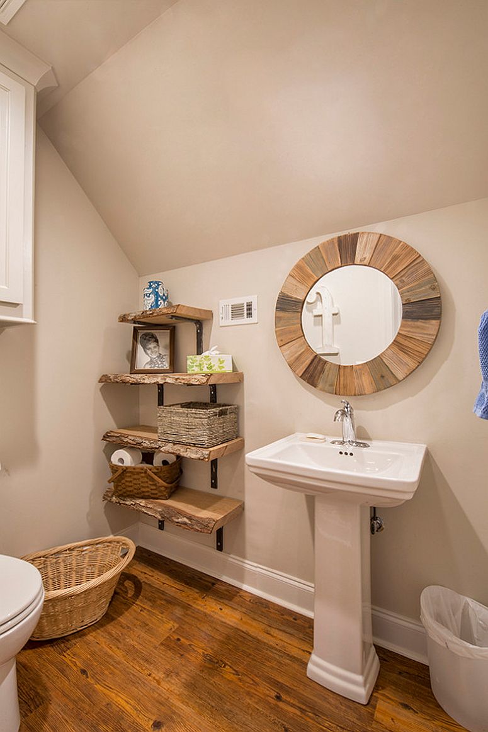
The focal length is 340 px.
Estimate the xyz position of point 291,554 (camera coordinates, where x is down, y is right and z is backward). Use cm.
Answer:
(96, 24, -173)

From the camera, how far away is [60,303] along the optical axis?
1.91m

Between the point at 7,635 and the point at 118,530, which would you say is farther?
the point at 118,530

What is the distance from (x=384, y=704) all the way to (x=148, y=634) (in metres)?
0.98

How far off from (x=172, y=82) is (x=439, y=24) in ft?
3.27

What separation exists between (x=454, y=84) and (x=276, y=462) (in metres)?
1.41

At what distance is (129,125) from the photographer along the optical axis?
1634 millimetres

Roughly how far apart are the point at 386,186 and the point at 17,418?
2032mm

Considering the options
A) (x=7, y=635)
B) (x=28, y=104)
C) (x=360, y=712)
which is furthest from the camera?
(x=28, y=104)

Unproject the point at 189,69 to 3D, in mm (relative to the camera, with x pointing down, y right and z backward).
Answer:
(-1208, -221, -1380)

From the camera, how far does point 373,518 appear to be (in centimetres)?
142

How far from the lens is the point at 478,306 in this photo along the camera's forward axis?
1309 mm

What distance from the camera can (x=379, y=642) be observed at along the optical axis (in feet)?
4.84

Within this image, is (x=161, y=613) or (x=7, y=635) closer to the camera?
(x=7, y=635)

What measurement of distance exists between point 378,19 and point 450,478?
1626 millimetres

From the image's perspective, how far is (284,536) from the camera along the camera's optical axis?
1.75 metres

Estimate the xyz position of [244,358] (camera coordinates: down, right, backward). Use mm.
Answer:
(-42, 0, -1897)

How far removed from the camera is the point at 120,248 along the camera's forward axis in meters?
2.27

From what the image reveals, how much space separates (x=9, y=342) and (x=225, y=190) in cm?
132

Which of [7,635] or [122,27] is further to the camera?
[122,27]

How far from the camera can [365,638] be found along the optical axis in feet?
4.10

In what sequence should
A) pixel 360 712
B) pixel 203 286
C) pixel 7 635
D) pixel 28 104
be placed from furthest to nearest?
pixel 203 286
pixel 28 104
pixel 360 712
pixel 7 635

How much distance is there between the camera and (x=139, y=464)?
6.63 feet
